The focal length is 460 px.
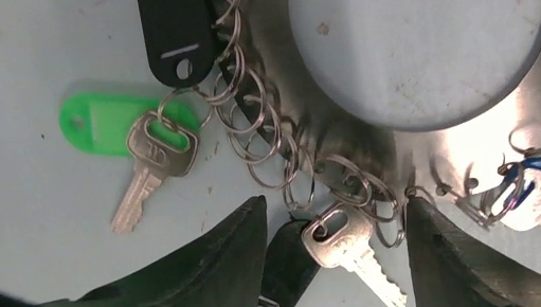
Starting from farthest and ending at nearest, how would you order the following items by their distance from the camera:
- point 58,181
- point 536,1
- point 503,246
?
1. point 58,181
2. point 503,246
3. point 536,1

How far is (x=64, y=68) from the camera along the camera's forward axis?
171 millimetres

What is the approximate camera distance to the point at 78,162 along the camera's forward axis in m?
0.180

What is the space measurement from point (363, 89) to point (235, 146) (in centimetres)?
5.1

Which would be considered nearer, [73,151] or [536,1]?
[536,1]

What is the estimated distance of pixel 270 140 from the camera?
163 millimetres

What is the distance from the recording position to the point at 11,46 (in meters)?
0.172

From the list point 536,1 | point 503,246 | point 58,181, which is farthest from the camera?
point 58,181

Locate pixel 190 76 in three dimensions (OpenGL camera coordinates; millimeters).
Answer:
(-25, 24, -150)

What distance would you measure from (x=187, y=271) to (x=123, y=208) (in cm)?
10.1

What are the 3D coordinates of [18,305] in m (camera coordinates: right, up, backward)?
(-0.021, -0.013, -0.043)

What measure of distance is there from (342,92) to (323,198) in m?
0.040

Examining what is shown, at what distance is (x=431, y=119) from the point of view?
15.5 cm

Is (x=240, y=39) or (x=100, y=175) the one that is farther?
(x=100, y=175)

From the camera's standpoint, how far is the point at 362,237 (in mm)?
169

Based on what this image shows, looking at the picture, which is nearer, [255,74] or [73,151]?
[255,74]

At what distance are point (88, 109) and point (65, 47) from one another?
0.022 m

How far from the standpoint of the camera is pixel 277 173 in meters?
0.169

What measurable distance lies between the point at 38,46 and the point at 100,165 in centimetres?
4.6

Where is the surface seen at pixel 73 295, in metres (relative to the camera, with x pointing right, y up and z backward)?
(-0.078, -0.057, -0.197)

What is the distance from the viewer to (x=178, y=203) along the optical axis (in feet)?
0.586

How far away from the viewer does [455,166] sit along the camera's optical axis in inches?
6.16

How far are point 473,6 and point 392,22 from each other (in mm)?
28
